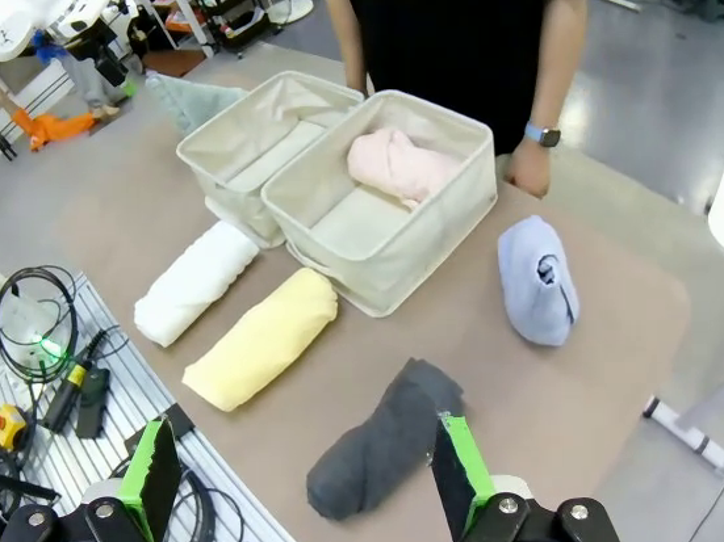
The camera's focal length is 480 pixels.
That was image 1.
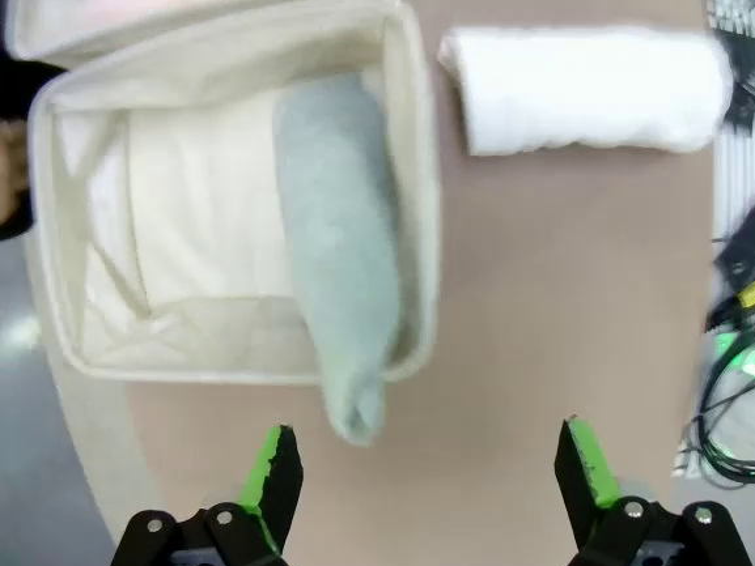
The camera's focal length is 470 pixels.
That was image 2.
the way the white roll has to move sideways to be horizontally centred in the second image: left.
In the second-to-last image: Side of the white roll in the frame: left.
